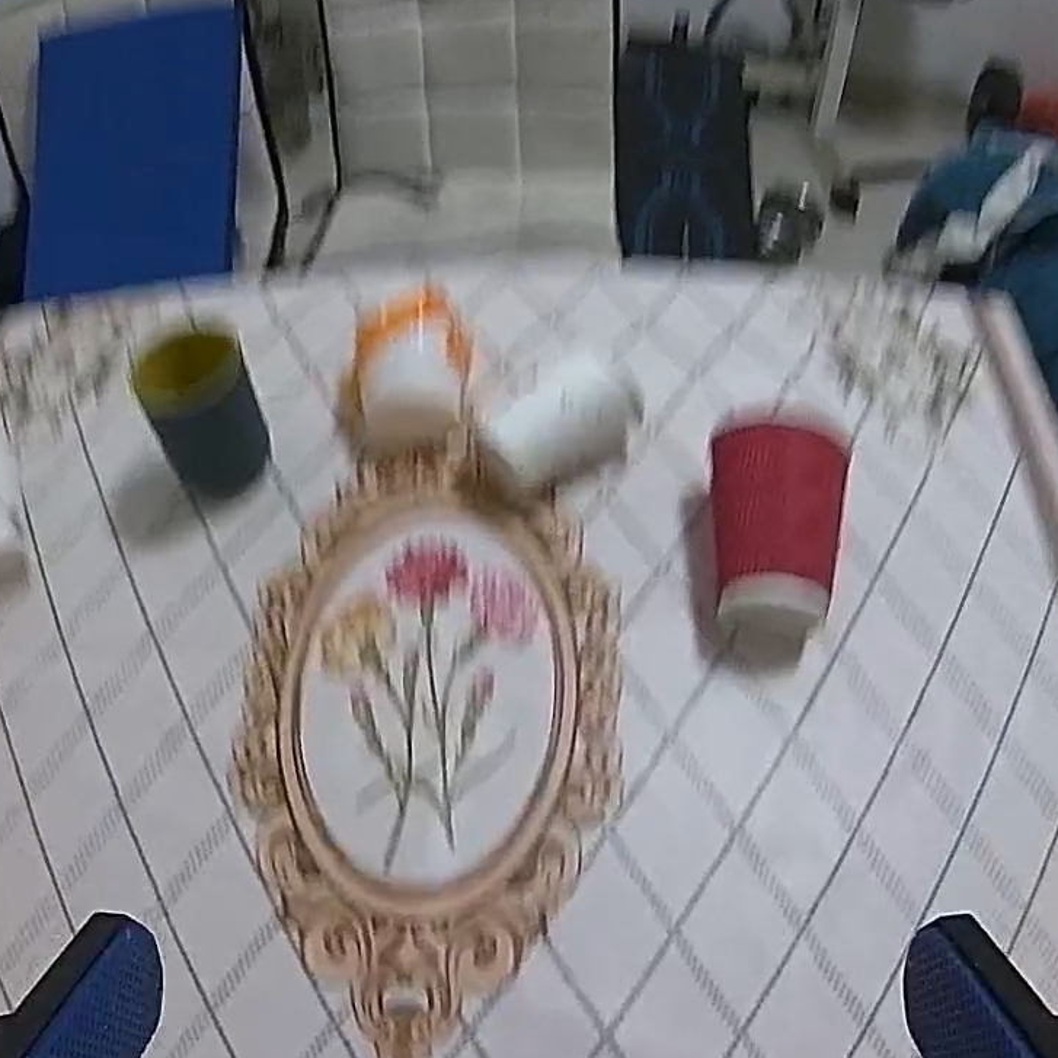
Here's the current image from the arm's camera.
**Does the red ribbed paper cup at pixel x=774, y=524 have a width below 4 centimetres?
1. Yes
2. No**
2

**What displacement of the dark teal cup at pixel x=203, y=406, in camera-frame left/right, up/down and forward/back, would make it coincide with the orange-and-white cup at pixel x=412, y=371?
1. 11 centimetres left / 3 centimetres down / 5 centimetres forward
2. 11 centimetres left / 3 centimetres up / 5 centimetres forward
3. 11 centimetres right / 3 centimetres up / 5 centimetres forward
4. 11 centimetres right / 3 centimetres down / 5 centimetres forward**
3

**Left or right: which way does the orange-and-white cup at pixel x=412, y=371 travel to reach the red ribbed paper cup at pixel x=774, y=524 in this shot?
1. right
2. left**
1

